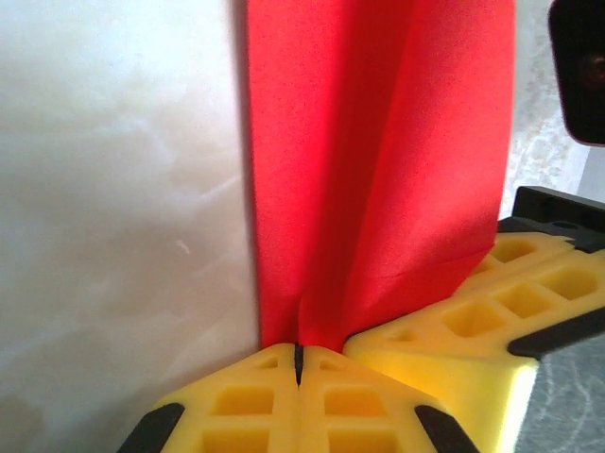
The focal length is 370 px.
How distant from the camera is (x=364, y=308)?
0.086m

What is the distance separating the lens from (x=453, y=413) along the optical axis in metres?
0.075

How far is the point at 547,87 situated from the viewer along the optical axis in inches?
8.80

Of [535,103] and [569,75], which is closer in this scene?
[569,75]

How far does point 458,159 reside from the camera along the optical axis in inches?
2.86

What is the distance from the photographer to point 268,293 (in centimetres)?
8.3

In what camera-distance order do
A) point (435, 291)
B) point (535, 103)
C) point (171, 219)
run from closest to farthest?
point (171, 219) < point (435, 291) < point (535, 103)

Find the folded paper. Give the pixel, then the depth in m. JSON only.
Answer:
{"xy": [378, 160], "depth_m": 0.074}

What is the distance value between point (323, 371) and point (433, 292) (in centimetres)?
3.2

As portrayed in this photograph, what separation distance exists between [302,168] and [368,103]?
0.059 feet

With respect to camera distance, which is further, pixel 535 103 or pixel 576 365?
pixel 535 103

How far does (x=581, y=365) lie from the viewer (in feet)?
0.220

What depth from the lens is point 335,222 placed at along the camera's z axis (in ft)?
0.269

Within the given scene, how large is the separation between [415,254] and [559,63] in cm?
7.2

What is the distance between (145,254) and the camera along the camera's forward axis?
0.205 feet

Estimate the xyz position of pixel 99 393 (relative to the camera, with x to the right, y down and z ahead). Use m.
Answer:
(-0.034, 0.028, 0.063)

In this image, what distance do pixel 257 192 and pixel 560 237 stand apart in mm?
82

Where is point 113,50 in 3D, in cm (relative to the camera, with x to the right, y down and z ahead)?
(-2.5, -2.5, 5.1)
